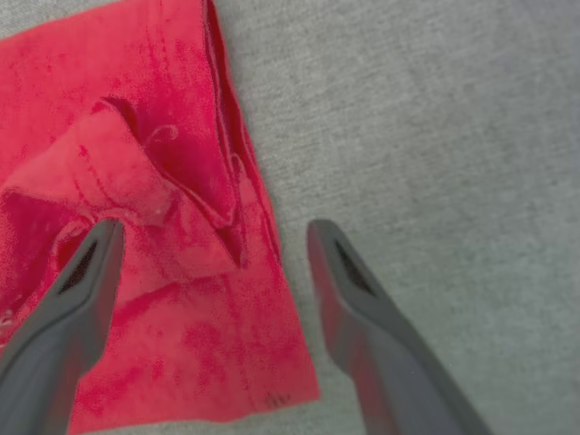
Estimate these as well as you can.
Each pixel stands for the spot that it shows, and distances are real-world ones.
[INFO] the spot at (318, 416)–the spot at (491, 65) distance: 11.1 cm
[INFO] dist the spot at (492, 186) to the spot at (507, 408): 6.2 cm
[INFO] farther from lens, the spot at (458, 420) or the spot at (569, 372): The spot at (569, 372)
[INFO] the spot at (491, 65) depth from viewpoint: 13.8 cm
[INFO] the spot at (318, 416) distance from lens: 14.0 cm
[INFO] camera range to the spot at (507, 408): 14.0 cm
